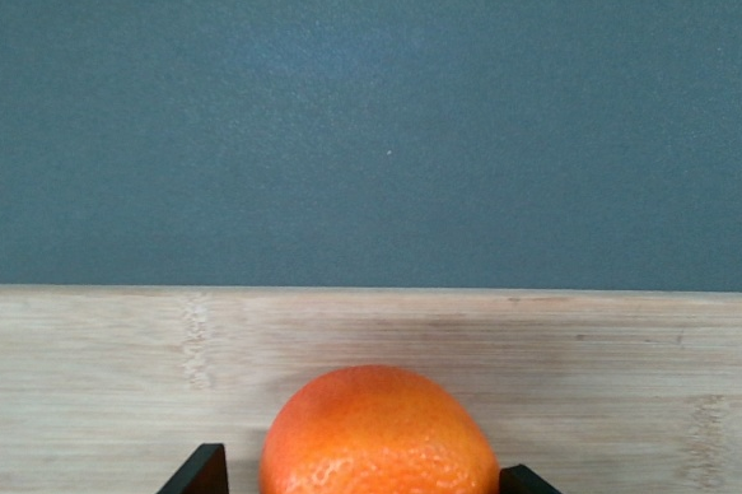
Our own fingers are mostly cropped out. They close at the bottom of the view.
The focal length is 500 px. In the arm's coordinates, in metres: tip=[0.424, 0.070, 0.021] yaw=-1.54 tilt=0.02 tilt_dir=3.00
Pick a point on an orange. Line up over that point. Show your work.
Orange: pixel (378, 474)
Going straight down, the gripper lands at: (371, 474)
Gap right in the image ~ 0.005 m
Gap up in the image ~ 0.020 m
Image right, in the arm's axes = (cos(yaw), sin(yaw)) = (cos(-1.54), sin(-1.54)) = (0.031, -1.000)
Image up, in the arm's axes = (-sin(yaw), cos(yaw)) = (1.000, 0.031)
Move = gap right * image right + gap up * image up = 0.005 * (0.031, -1.000) + 0.020 * (1.000, 0.031) = (0.020, -0.004) m
Goal = tip + move = (0.424, 0.070) + (0.020, -0.004) = (0.444, 0.066) m
Distance to move = sqrt(0.020**2 + (-0.004)**2) = 0.02040 m
Lined up already (within 0.02 m)? 0.02040 >= 0.02, so no
